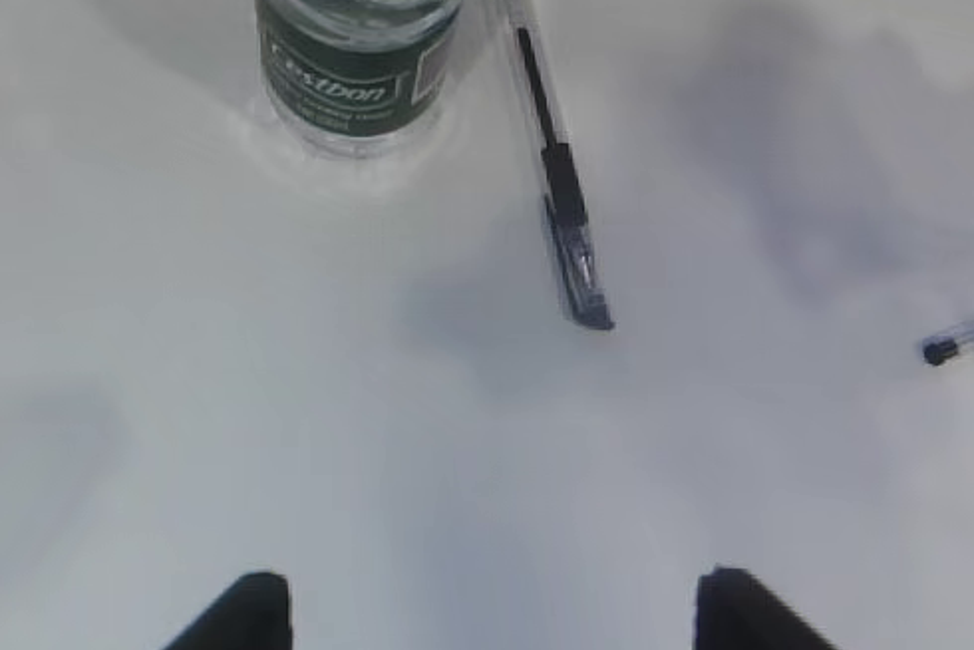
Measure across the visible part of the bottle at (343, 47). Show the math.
Physical span ≈ 5.5 cm
Endpoints: (261, 47), (448, 47)
Span in pixels = 448 - 261 = 187 px
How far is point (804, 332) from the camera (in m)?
0.35
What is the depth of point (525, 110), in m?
0.35
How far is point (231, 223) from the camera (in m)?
0.33
